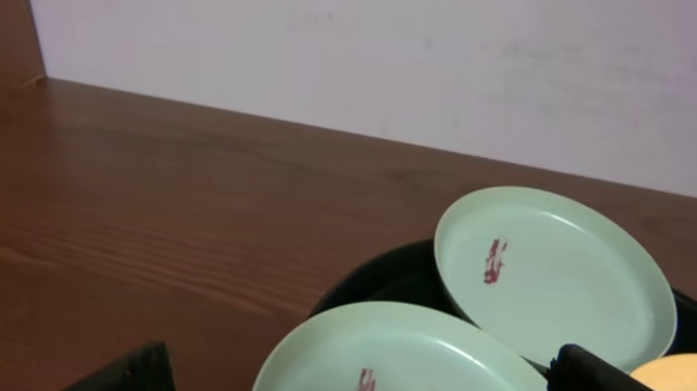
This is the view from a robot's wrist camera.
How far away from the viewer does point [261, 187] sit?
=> 47.6 cm.
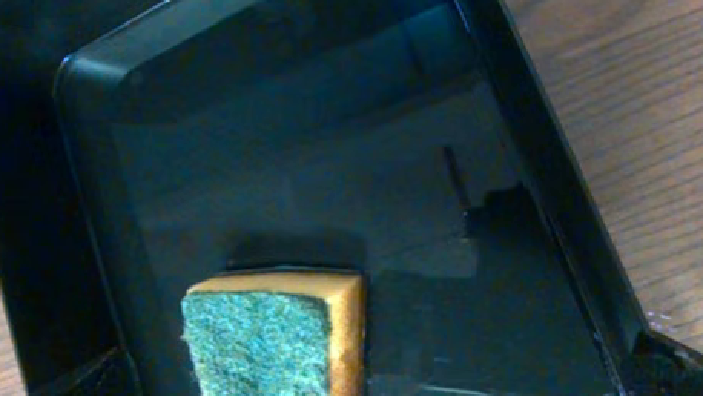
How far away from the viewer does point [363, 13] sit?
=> 18.3 cm.
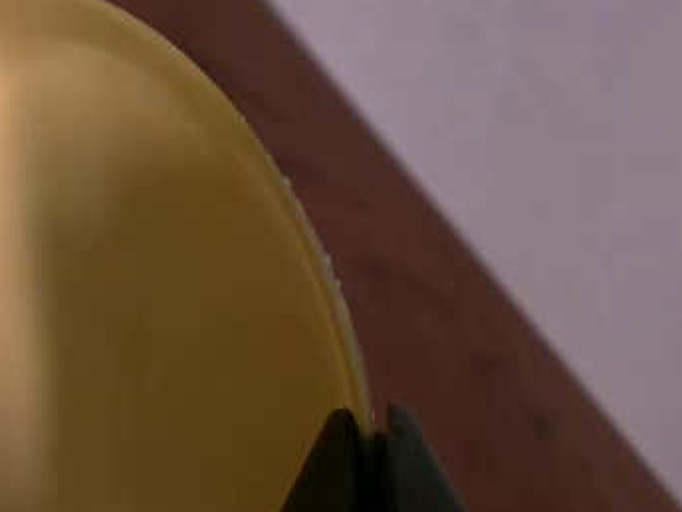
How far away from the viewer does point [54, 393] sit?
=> 14.3 cm.
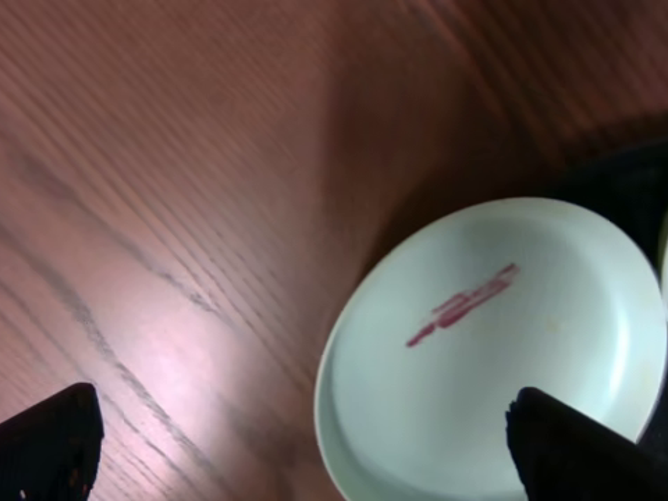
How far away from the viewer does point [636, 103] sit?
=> 24.6 cm.
